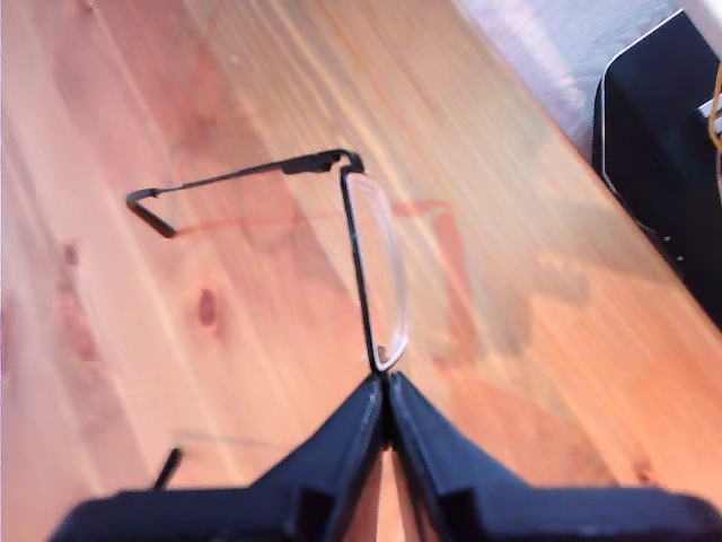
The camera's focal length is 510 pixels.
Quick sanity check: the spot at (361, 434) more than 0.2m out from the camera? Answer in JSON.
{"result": false}
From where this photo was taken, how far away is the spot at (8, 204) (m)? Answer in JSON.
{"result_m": 0.301}
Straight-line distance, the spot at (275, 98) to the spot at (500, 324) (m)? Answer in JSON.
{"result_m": 0.122}
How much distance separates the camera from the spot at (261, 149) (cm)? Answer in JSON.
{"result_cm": 20.5}
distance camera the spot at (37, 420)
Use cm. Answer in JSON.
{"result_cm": 28.9}
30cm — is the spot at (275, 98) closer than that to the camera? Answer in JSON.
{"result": true}
